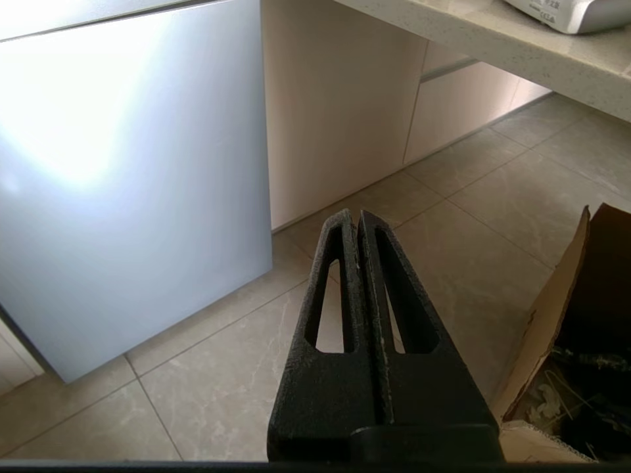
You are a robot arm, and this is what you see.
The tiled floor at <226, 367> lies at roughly 109.7 centimetres from the camera.
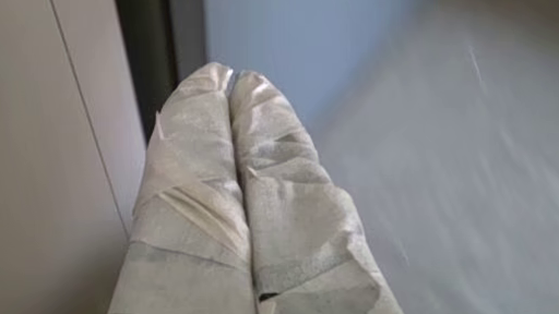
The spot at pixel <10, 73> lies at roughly 58.8 centimetres from the camera.
